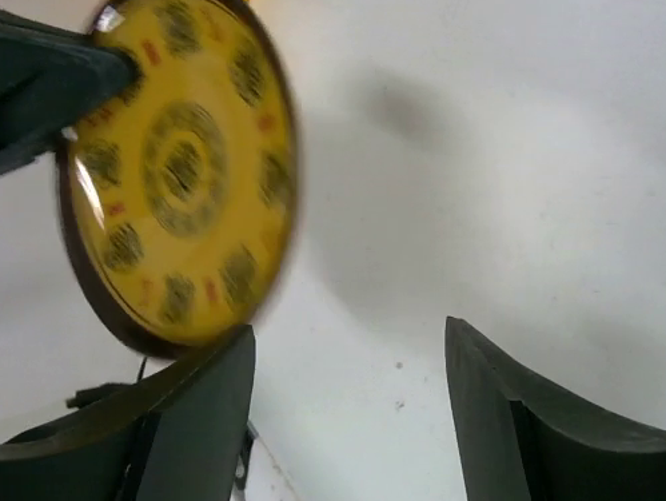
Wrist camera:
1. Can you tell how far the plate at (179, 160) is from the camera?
That's 24 cm.
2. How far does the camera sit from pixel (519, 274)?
25 cm from the camera.
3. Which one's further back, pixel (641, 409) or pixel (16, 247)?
Pixel (16, 247), it's more distant.
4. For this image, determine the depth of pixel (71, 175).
Close to 25 cm.
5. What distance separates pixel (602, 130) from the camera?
21 cm or so.
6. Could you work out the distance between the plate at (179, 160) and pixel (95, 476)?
My estimate is 19 cm.
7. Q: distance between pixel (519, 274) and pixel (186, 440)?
Roughly 19 cm.
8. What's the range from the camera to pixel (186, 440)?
Somewhere near 10 cm.
